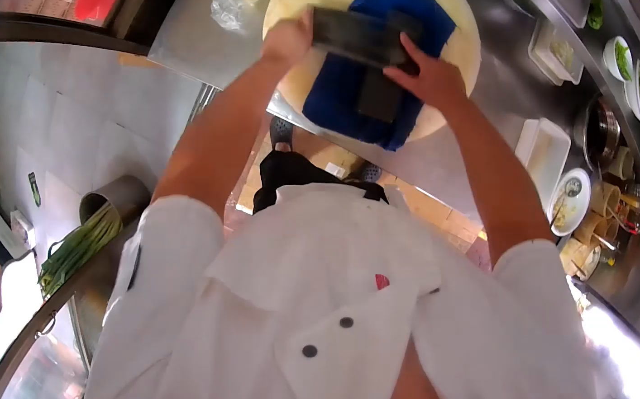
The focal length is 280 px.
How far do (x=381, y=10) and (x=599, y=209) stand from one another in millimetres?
1037

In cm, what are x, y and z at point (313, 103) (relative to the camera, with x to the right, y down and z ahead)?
(-1.7, -20.1, 55.8)

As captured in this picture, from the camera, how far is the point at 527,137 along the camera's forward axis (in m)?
0.57

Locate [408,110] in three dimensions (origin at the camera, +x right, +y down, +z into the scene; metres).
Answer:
(0.176, -0.181, 0.520)

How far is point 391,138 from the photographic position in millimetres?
542

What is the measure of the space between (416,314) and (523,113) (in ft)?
2.72

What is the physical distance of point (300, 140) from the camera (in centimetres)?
137.2

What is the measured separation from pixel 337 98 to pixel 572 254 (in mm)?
1010

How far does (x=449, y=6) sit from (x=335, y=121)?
38.1cm

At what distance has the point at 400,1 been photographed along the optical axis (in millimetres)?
441

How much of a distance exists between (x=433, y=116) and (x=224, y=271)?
0.51 metres

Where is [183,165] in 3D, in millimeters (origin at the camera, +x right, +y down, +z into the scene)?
(-151, -38, 280)

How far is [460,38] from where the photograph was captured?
1.569 feet

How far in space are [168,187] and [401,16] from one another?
20.15 inches

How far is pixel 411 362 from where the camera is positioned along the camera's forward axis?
0.17 meters

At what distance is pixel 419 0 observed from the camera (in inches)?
17.46

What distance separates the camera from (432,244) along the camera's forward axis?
1.125 ft

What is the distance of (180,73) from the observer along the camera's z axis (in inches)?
21.80
